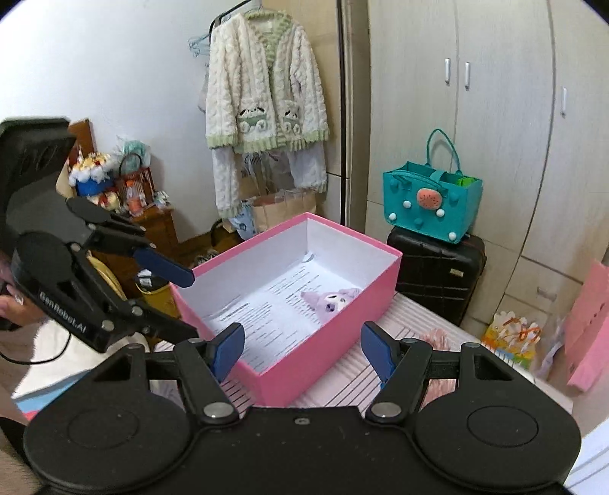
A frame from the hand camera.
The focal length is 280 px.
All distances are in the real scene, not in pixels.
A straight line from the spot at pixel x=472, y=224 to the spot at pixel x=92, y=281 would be 1117 millimetres long.
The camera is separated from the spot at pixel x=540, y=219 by 721 millimetres.
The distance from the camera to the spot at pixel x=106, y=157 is 1089 millimetres.
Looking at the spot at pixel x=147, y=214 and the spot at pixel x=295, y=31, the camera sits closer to the spot at pixel x=295, y=31.
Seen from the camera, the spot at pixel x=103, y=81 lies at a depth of 964 millimetres.
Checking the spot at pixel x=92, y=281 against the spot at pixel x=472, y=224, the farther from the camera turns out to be the spot at pixel x=472, y=224.
